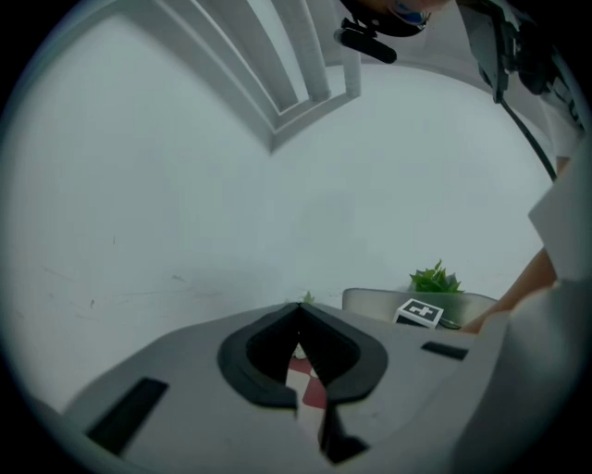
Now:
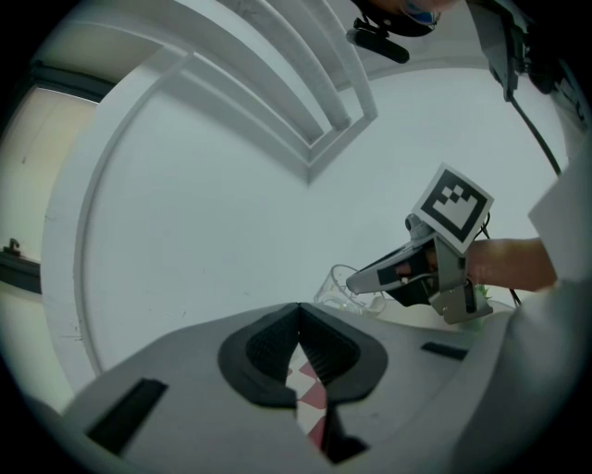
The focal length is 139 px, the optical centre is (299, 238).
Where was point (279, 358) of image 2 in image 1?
on the gripper
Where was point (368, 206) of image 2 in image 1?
[337, 183]
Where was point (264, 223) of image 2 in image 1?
[206, 186]
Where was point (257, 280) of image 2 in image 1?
[192, 262]
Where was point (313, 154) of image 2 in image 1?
[281, 121]
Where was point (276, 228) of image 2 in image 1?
[222, 195]
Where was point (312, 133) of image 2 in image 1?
[284, 99]
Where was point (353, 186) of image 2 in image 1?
[322, 160]
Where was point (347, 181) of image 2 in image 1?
[316, 154]
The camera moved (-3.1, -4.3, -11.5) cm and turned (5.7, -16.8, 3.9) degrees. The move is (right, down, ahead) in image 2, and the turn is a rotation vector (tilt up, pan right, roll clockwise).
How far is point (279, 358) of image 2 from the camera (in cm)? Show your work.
Same point in image 1: it moves with the camera, so can't triangulate
Depth ≈ 7.9 cm
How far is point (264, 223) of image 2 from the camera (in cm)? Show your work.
Same point in image 1: (206, 186)
Lens distortion: too large to triangulate
Depth ≈ 57.6 cm
